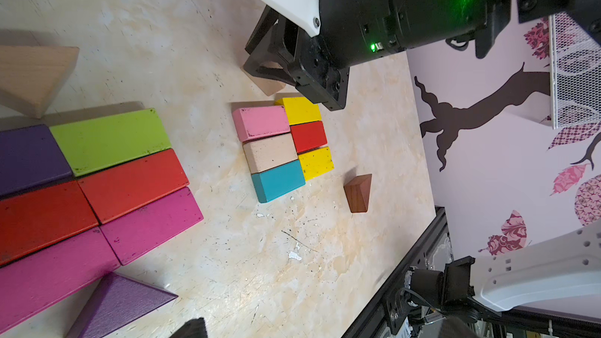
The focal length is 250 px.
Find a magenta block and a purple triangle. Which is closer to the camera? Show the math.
Magenta block: at (148, 226), depth ≈ 17.9 cm
Purple triangle: at (125, 298), depth ≈ 15.4 cm
Compare the depths: 15.4 < 17.9
Answer: purple triangle
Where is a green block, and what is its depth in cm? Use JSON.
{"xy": [98, 143], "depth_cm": 16.2}
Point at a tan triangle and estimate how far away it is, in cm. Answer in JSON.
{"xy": [40, 64], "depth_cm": 13.5}
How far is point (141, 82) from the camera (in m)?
0.196
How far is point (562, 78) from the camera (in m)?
0.518
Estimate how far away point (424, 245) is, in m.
0.607
